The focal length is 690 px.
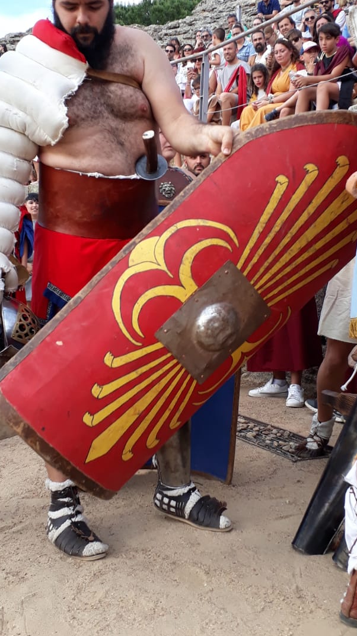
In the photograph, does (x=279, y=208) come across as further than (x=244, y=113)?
No

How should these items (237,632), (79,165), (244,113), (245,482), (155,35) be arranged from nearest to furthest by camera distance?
1. (237,632)
2. (79,165)
3. (245,482)
4. (244,113)
5. (155,35)

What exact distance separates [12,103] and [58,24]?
0.34 meters

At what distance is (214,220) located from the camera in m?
1.93

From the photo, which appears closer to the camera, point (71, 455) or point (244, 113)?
point (71, 455)

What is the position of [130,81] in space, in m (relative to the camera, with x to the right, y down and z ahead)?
(-0.17, -0.81, 2.31)

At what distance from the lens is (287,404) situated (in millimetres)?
3947

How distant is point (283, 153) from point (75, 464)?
3.45 feet

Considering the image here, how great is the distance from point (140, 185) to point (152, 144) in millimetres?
165

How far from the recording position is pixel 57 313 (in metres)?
1.90

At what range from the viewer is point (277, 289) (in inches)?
83.5

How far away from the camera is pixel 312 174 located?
6.49ft

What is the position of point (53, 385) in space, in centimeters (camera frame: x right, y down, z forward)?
(-34, 18, 186)

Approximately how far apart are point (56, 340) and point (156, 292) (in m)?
0.30

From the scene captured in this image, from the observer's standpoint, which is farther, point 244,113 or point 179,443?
point 244,113

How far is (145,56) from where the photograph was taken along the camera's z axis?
2.34 meters

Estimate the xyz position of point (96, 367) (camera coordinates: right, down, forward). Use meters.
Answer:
(-0.22, 0.13, 1.88)

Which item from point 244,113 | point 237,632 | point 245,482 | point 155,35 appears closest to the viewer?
point 237,632

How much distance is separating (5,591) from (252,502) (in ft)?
3.25

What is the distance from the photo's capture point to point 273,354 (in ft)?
13.2

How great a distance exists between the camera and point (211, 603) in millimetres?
1982

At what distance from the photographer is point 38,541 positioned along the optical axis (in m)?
2.41

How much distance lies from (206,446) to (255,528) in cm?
50
